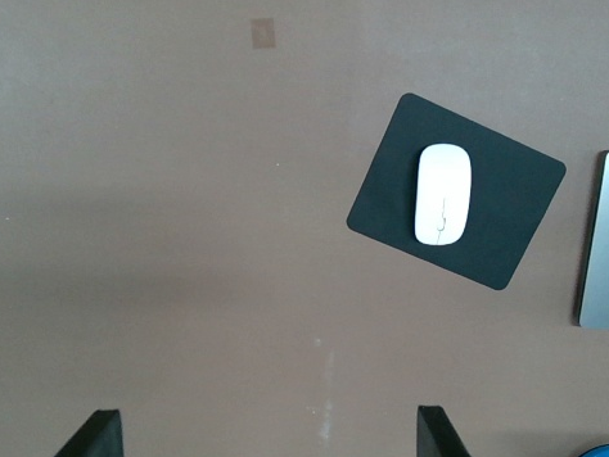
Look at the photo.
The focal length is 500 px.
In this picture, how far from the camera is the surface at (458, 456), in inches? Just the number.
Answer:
5
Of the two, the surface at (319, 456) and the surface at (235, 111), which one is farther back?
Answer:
surface at (319, 456)
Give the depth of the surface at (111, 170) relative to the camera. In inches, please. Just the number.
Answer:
22
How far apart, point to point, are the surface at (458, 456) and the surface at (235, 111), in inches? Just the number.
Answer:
19
